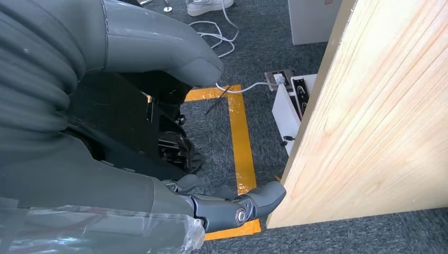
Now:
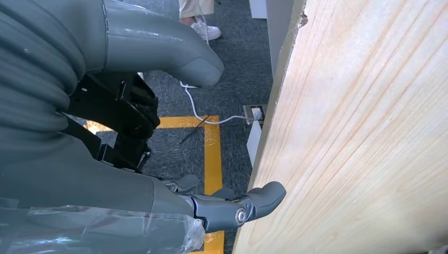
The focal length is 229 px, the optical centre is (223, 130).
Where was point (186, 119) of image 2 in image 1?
[208, 90]
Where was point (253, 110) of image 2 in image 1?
[276, 76]
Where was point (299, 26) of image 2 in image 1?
out of view
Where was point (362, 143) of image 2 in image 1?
[437, 58]
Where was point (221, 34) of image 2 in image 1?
[234, 2]
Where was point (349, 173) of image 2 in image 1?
[412, 100]
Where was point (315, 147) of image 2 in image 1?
[383, 66]
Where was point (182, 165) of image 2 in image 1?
[209, 135]
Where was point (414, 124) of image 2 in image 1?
out of view
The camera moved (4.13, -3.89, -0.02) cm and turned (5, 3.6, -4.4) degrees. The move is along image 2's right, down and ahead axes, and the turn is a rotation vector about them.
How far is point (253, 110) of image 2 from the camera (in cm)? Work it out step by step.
In image 1: (276, 76)
Lens distortion: small
With the camera's turn undone = (276, 76) rotated by (-5, -3.6, 4.4) degrees = (263, 101)
Shift in x = 263 − 253 = 10 px
Pixels from centre = 263 − 223 = 40 px
Depth = (focal length × move right − pixels from centre × move ahead) / shift = (229 × 4.13 − 40 × (-0.02)) / 10 = (945.77 − (-0.8)) / 10 = 946.57 / 10 = 94.7 cm
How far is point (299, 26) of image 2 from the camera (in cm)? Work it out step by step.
In image 1: out of view, so can't triangulate
Depth by eye ≈ 10.6 cm
